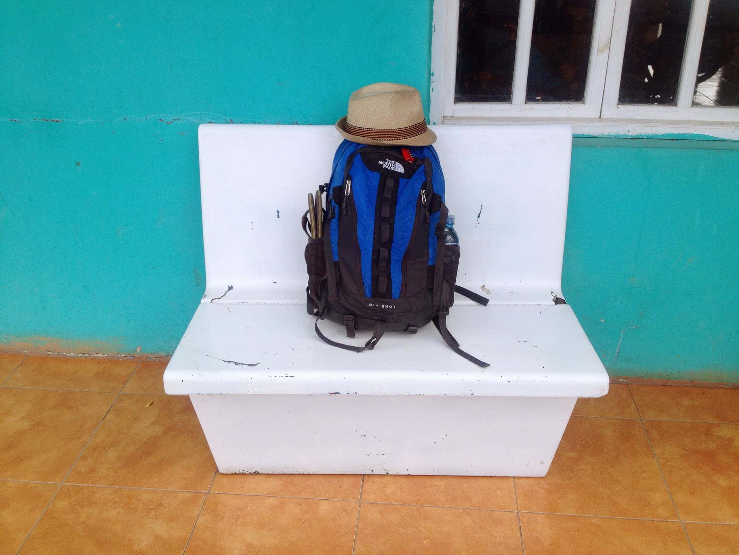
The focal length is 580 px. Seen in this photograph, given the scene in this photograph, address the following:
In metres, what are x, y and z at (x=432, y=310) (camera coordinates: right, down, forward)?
(0.20, 0.10, 1.83)

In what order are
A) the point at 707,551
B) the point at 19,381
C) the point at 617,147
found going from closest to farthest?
the point at 707,551
the point at 617,147
the point at 19,381

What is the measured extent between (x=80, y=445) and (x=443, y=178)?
5.32ft

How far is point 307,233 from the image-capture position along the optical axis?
186 cm

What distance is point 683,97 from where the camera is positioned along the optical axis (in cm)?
208

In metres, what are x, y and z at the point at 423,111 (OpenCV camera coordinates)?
(0.19, -0.58, 2.06)

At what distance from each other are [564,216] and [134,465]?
68.2 inches

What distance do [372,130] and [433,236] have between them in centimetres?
36

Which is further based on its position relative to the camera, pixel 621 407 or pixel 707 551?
pixel 621 407

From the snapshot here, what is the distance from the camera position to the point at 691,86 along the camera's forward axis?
2.06 meters

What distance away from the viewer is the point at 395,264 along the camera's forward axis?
5.73 feet

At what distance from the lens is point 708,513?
1886mm

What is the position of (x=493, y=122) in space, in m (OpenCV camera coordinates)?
(0.45, -0.56, 2.11)

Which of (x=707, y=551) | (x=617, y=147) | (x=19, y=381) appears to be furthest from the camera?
(x=19, y=381)

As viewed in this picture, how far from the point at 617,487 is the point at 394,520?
2.54 ft

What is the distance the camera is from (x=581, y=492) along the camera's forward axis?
1.96m

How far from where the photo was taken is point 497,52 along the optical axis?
2.05 meters

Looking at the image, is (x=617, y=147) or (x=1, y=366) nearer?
(x=617, y=147)

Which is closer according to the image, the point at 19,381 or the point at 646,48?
the point at 646,48

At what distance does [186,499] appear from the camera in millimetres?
1931

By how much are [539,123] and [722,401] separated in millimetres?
1362

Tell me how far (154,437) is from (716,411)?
2184 mm

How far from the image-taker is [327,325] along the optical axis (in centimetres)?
188
